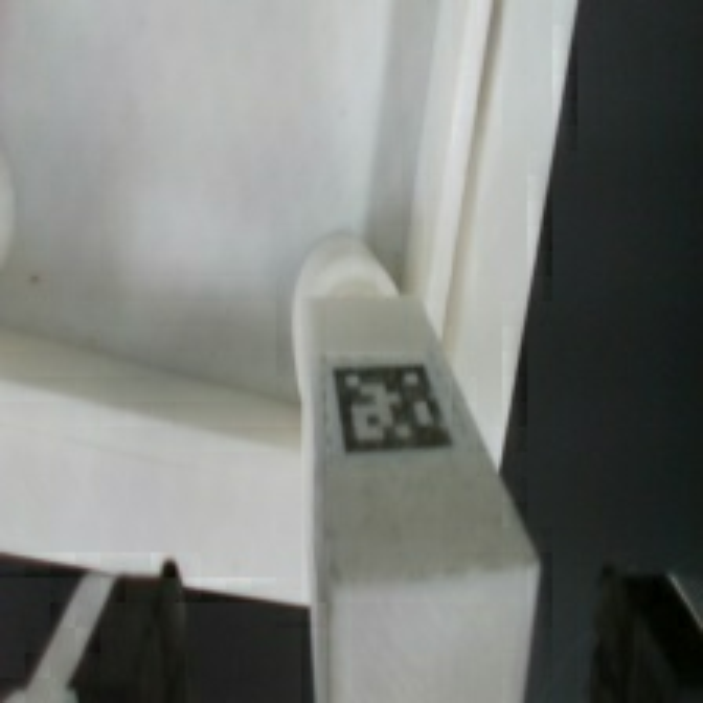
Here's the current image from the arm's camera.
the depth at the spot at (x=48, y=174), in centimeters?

14.3 cm

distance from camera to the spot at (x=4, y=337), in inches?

5.7 in

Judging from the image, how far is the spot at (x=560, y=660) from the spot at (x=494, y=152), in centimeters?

13.1 cm

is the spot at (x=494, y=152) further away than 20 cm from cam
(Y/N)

N

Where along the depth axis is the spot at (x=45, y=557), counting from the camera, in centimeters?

13.5 cm

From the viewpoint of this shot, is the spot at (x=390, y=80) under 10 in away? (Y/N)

Y

